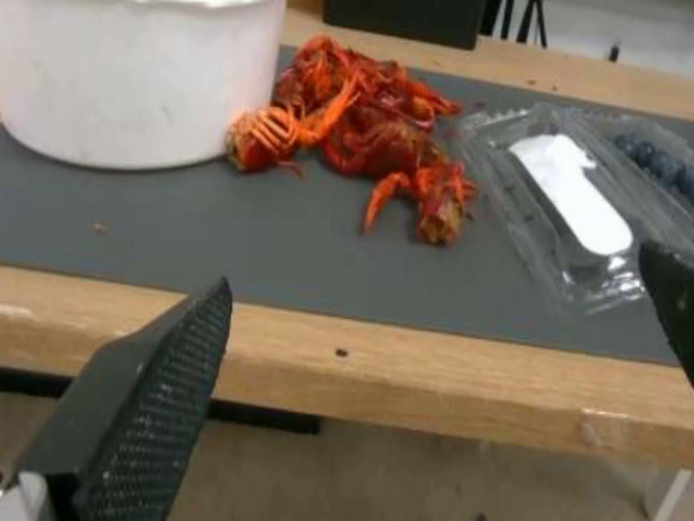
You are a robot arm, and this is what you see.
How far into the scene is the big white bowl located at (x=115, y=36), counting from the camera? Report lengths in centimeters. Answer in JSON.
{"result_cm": 28}

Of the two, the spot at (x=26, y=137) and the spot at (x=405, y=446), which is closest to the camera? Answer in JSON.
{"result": "spot at (x=26, y=137)"}

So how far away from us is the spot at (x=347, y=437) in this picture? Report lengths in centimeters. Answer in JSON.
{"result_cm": 121}

